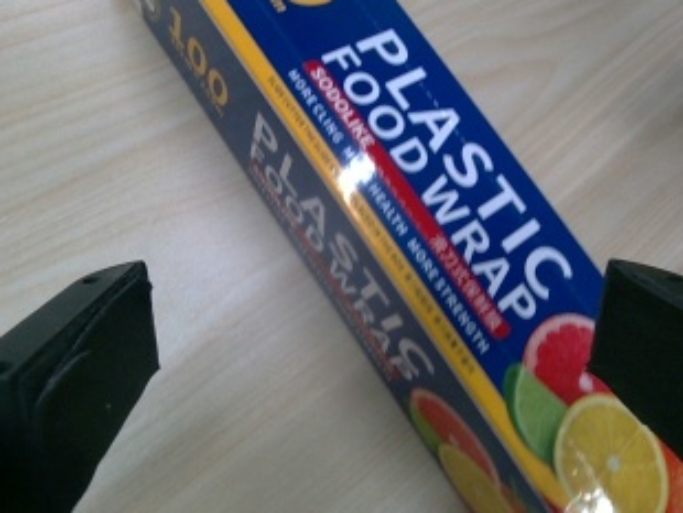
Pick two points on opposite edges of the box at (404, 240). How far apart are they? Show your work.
Real size ≈ 6.8 cm
Endpoints: (327, 292), (518, 165)
Apparent size = √((518 − 327)² + (292 − 165)²) = 229 px
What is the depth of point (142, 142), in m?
0.16
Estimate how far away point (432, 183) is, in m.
0.12
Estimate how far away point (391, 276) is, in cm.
11.5
